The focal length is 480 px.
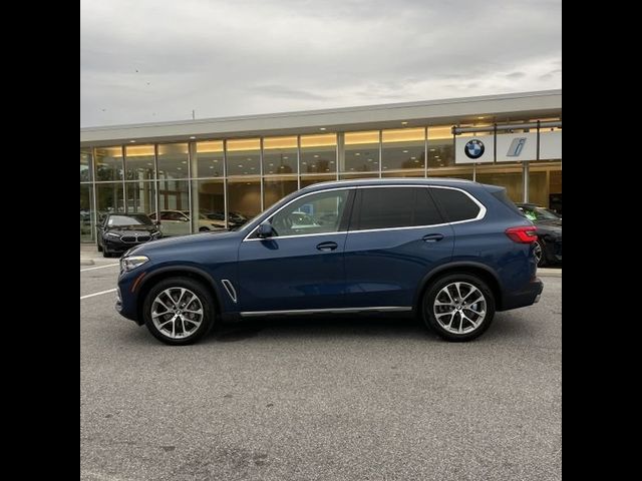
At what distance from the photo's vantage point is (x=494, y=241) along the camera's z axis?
516cm

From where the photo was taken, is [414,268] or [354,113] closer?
[414,268]

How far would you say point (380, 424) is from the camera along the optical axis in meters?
3.28

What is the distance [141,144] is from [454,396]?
20780mm

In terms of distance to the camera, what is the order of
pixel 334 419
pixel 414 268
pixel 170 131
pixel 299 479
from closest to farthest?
pixel 299 479, pixel 334 419, pixel 414 268, pixel 170 131

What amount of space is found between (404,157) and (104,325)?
14.2m

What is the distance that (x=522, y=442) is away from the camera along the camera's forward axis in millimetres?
3002

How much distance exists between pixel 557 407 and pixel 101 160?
75.0 feet

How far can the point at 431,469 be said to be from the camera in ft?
8.93

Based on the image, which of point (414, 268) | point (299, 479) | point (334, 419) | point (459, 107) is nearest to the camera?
point (299, 479)

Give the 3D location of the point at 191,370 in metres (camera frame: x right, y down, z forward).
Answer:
(-1.20, 1.20, 4.46)

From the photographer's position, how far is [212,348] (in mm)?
5133

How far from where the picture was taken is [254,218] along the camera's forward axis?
555 cm

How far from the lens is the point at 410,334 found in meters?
5.50

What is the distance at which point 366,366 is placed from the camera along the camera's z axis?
446 cm

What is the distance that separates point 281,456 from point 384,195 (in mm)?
3250

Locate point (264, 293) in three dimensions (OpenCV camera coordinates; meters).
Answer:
(-0.61, 0.56, 5.16)

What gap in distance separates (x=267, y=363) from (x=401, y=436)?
1.82m

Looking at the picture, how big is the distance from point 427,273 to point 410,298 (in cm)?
33

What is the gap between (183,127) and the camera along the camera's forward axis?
63.3 ft

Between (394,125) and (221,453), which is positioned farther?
(394,125)

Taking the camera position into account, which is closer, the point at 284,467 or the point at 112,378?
the point at 284,467

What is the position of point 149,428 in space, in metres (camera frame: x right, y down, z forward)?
(-1.17, 1.29, 3.31)
